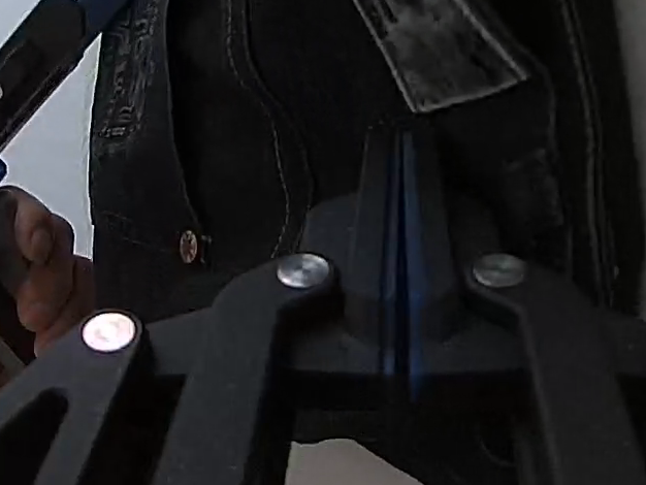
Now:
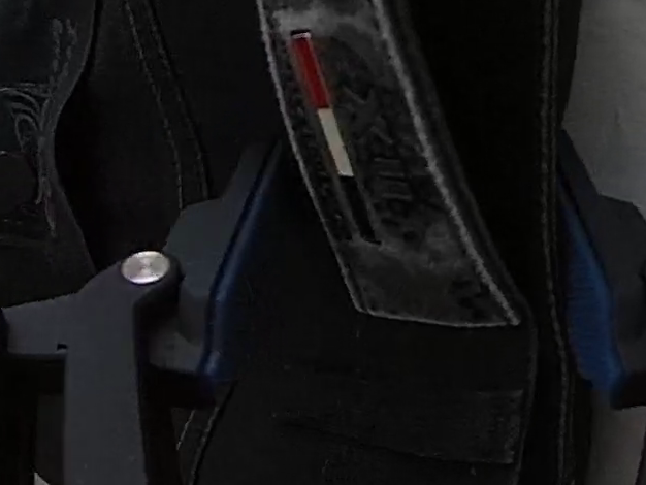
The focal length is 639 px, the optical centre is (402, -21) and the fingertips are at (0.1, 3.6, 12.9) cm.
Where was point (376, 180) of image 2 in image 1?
out of view
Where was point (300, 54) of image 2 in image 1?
out of view
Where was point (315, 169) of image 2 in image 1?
out of view
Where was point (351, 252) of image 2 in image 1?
[392, 47]
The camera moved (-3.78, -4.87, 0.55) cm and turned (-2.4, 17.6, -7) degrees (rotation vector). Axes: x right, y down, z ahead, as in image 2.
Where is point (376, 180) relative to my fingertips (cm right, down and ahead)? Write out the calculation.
Same point in image 1: out of view, so can't triangulate
Depth: about 10.7 cm
Right of the camera = (x - centre x) * depth / focal length = (376 - 402) * 10.7 / 639 = -0.4 cm
Down from the camera = (y - centre y) * depth / focal length = (180 - (-21)) * 10.7 / 639 = 3.4 cm
Offset = (right, down, depth) - fingertips = (-0.4, 3.4, 10.7) - (0.1, 3.6, 12.9) = (-0.5, -0.2, -2.2) cm
Between the fingers? yes
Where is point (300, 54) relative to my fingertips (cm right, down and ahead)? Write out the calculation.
Same point in image 1: out of view, so can't triangulate
Depth: about 11.0 cm
Right of the camera = (x - centre x) * depth / focal length = (300 - 402) * 11.0 / 639 = -1.8 cm
Down from the camera = (y - centre y) * depth / focal length = (54 - (-21)) * 11.0 / 639 = 1.3 cm
Offset = (right, down, depth) - fingertips = (-1.8, 1.3, 11.0) - (0.1, 3.6, 12.9) = (-1.9, -2.3, -1.9) cm
Between the fingers? no
